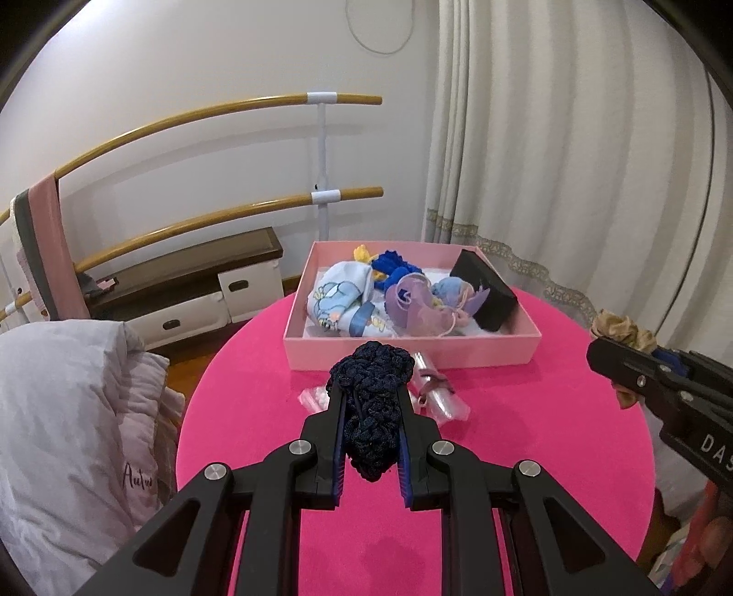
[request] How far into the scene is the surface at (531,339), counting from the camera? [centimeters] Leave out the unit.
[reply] 30.4
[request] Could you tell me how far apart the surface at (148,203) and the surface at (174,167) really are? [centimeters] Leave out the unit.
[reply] 25.2
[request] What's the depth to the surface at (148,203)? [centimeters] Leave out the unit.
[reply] 118.6
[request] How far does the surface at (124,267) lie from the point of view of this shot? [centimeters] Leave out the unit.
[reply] 128.4
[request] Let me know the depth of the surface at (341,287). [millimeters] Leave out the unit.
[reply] 353
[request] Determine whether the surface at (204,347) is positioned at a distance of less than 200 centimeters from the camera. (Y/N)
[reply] Y
